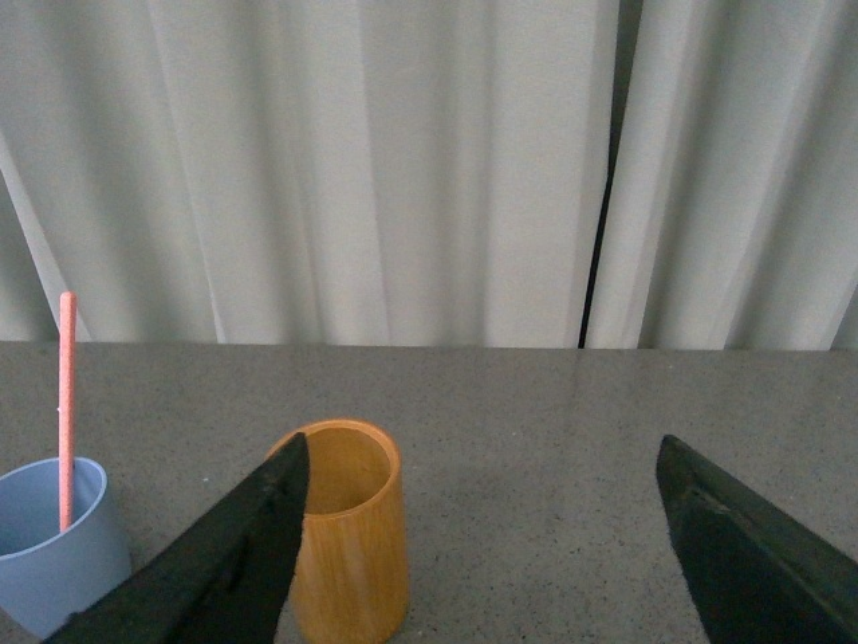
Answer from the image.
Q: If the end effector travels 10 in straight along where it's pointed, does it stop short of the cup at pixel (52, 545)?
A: No.
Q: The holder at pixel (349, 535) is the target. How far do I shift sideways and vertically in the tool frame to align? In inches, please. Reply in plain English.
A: The sideways and vertical offset from the gripper's axis to the holder at pixel (349, 535) is 2.0 in to the left and 6.4 in down.
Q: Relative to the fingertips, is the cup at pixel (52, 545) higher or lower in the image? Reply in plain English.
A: In the image, the cup at pixel (52, 545) appears lower than the fingertips.
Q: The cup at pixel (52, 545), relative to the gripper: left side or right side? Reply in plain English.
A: To center on the cup at pixel (52, 545), the arm must translate left.
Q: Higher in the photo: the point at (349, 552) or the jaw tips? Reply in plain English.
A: In the photo, the jaw tips appear higher than the point at (349, 552).
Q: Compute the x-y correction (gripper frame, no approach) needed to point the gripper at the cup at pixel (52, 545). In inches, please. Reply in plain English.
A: To line the gripper up with the cup at pixel (52, 545) in its own frame, it should move 8.4 in to the left and 7.0 in down.
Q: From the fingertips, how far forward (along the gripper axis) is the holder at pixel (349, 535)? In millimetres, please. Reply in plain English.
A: In the gripper's forward direction, the gap from the tips to the holder at pixel (349, 535) measures 111 mm.
